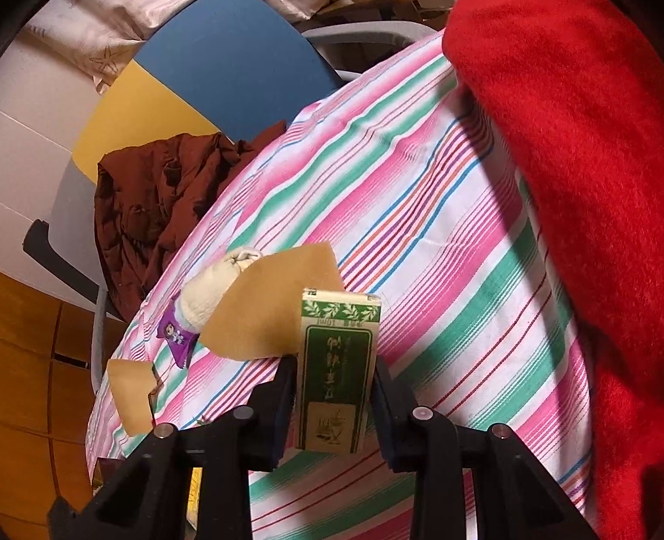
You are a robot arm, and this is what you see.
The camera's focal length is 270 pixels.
depth of point 422,430:
6 centimeters
camera depth of point 394,463:
6 centimeters
point 348,495 distance from lens:
11 centimeters
estimated depth of point 466,376:
11 centimeters
